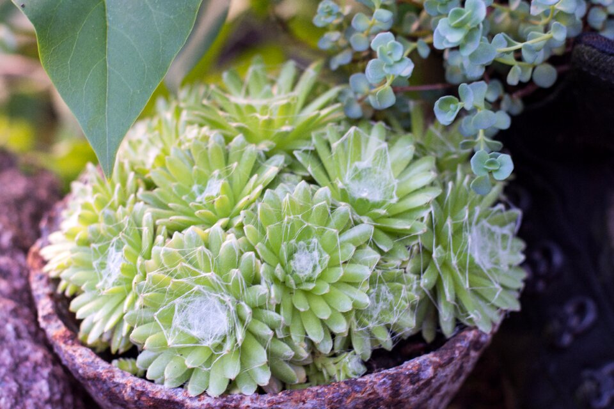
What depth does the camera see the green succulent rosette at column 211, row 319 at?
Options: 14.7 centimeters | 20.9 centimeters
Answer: 20.9 centimeters
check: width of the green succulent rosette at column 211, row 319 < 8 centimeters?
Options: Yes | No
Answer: Yes
